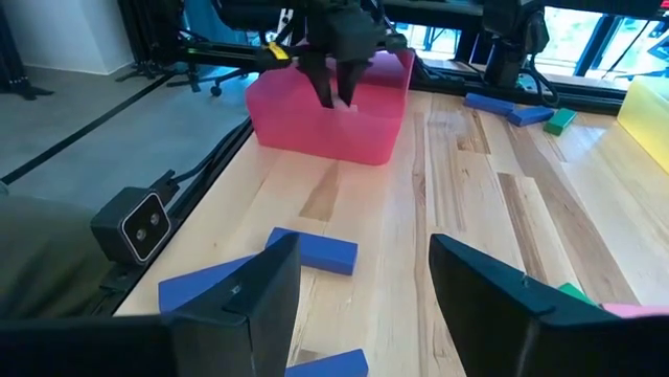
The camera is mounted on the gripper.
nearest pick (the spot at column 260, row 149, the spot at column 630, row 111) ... The spot at column 260, row 149
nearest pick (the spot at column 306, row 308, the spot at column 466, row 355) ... The spot at column 466, row 355
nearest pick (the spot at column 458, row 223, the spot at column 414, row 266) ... The spot at column 414, row 266
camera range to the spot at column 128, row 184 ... 1.610 meters
